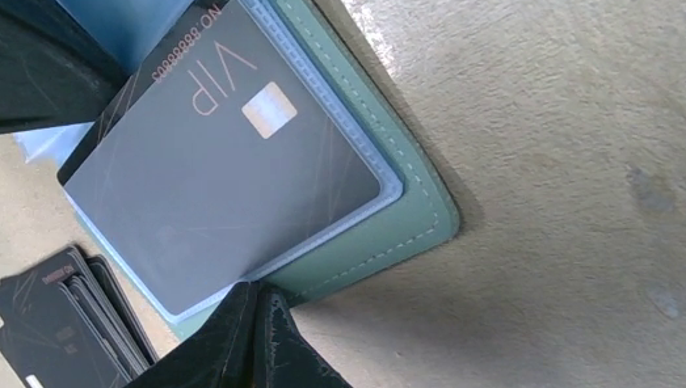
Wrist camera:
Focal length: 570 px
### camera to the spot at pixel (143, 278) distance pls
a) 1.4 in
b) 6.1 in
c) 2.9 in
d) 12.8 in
b)

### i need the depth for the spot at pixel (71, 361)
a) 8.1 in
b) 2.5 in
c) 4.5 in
a)

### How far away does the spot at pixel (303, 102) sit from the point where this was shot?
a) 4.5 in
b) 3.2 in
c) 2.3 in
a)

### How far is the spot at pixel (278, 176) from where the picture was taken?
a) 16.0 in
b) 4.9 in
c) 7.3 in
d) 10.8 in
b)

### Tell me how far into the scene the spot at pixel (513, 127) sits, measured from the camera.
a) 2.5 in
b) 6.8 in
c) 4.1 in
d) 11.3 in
c)

